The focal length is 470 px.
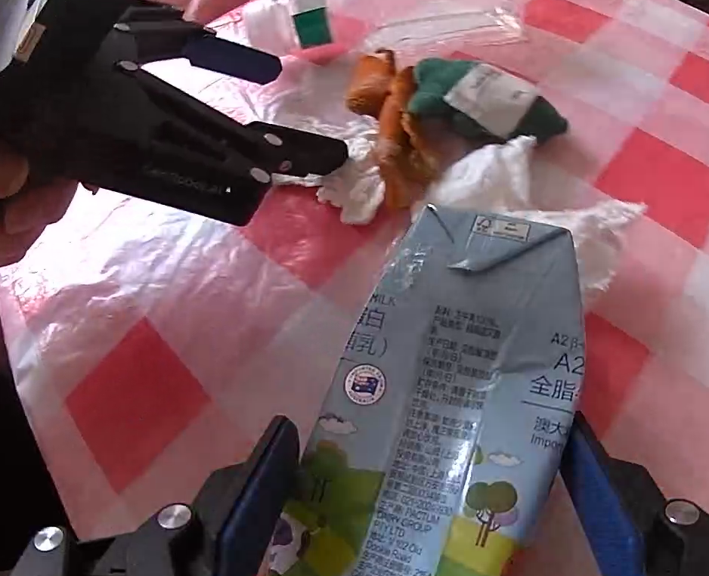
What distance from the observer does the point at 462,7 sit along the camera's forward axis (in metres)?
0.27

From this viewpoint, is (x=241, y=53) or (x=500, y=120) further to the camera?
(x=241, y=53)

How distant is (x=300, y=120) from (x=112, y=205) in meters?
0.11

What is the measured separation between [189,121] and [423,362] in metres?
0.11

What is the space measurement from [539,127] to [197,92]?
0.21m

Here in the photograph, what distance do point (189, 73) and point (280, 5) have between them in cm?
9.2

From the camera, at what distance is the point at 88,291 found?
204mm

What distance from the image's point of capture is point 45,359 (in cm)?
18.8

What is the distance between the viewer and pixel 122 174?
12.2cm

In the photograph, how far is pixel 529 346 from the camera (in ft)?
0.34

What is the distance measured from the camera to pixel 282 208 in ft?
0.67

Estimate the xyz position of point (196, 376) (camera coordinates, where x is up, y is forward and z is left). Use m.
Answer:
(-0.033, 0.169, 0.061)

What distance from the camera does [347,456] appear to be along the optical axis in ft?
0.35

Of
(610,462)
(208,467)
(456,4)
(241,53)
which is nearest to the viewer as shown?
(610,462)

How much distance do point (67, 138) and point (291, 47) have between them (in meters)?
0.18

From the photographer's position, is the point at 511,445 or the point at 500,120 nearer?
the point at 511,445

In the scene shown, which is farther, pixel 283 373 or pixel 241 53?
pixel 241 53

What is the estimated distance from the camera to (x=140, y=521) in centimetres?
14.3

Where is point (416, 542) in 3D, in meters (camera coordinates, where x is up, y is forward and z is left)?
(-0.055, 0.090, -0.012)

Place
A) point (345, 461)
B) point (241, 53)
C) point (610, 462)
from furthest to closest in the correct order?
point (241, 53) → point (345, 461) → point (610, 462)

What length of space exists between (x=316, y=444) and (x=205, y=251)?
11.9 cm

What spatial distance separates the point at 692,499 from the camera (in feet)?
0.35

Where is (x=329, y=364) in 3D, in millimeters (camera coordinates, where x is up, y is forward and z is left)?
(-27, 161, 9)
